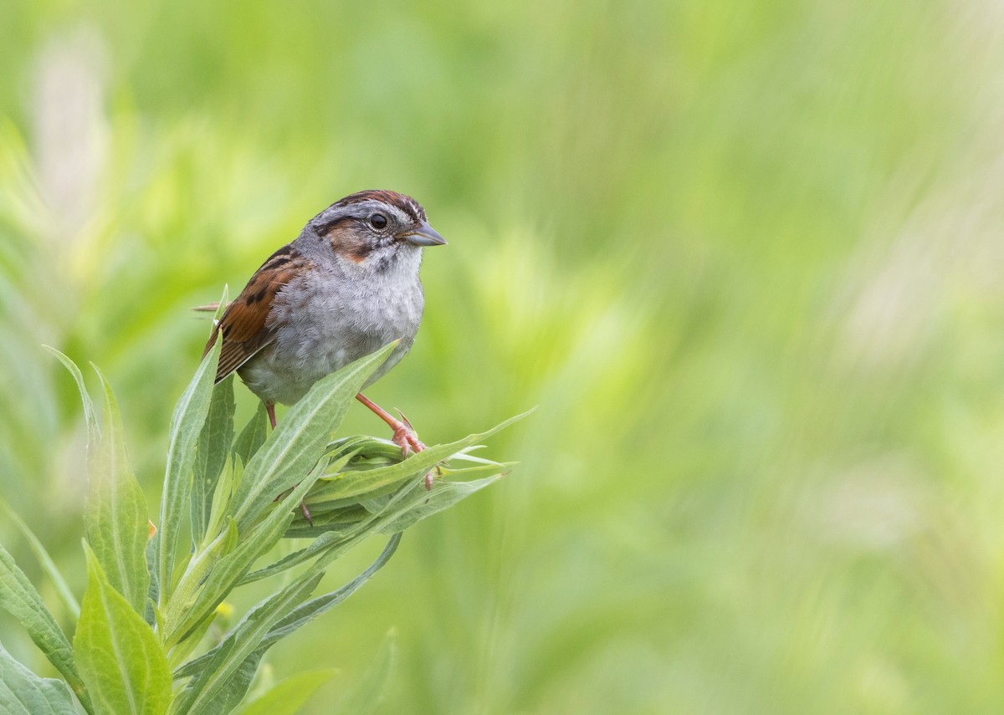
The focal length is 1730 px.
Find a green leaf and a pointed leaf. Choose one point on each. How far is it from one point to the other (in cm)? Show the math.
Green leaf: at (182, 463), depth: about 45.0 cm
Pointed leaf: at (117, 511), depth: about 44.1 cm
Offset in the image plane: about 1.9 cm
Depth offset = 45.0 - 44.1 = 0.9 cm
Total distance = sqrt(offset in the image plane^2 + depth offset^2) = sqrt(1.9^2 + 0.9^2) = 2.1 cm
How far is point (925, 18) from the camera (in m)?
0.66
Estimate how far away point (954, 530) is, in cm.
66.5
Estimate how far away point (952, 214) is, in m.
0.60
